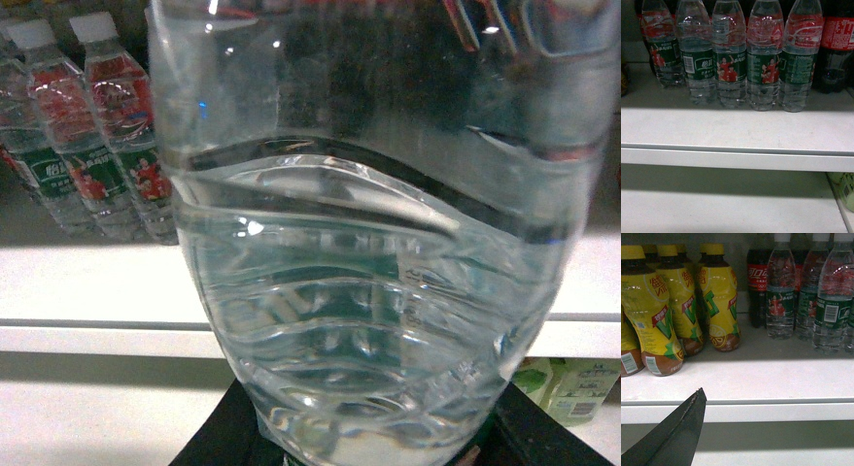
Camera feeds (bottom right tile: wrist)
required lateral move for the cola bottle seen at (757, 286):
left
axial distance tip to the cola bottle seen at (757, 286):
40.9 centimeters
